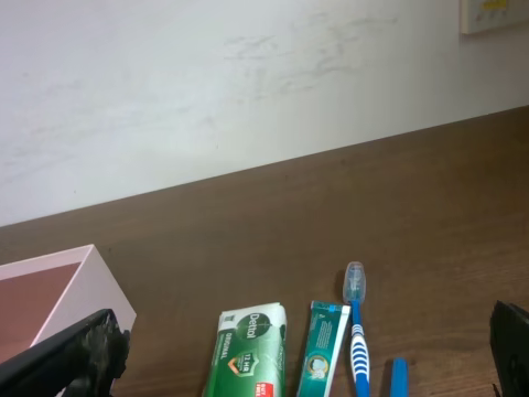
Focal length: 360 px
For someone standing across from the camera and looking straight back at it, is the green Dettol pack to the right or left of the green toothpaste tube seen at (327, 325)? Right
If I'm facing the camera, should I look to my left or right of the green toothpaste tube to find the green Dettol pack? Right
